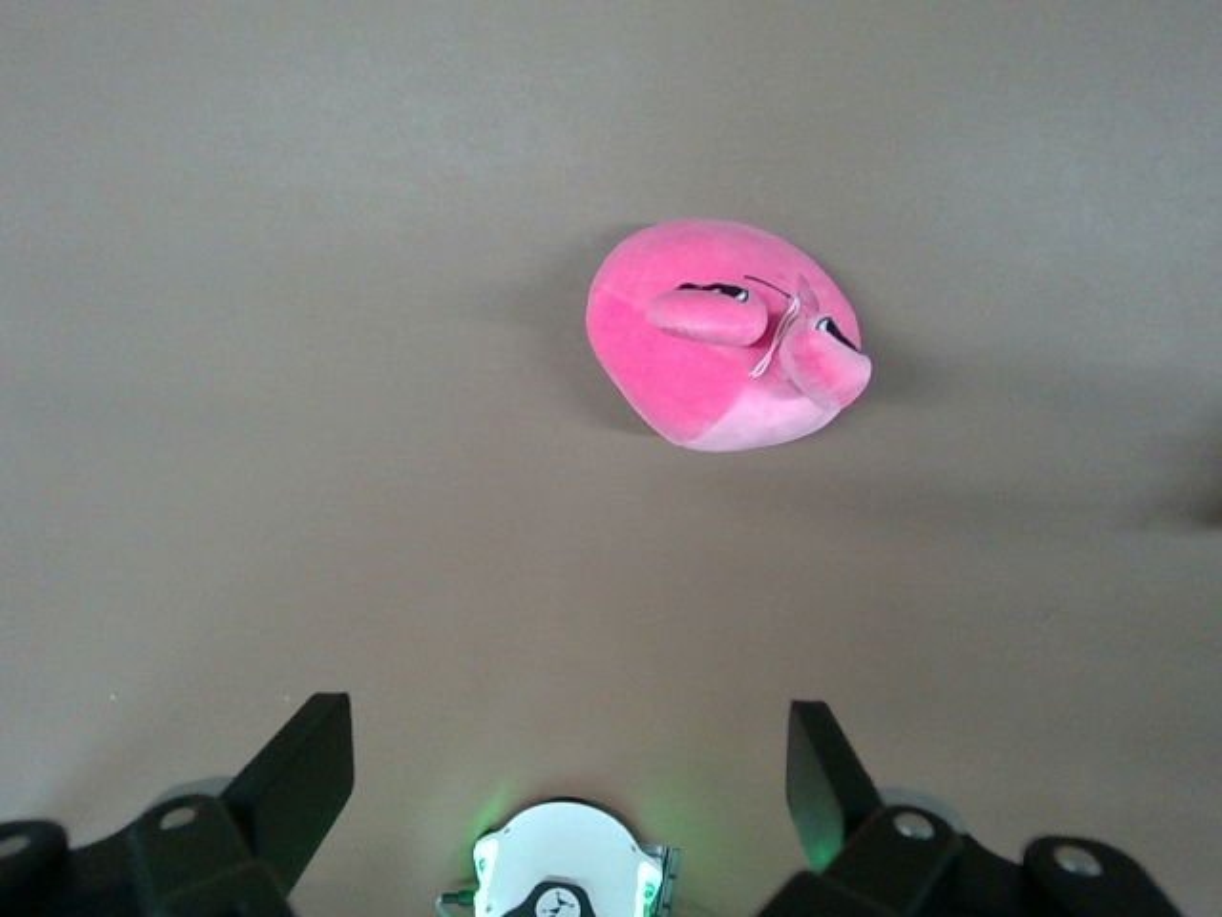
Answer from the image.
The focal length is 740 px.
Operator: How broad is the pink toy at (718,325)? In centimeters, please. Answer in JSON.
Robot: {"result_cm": 14.6}
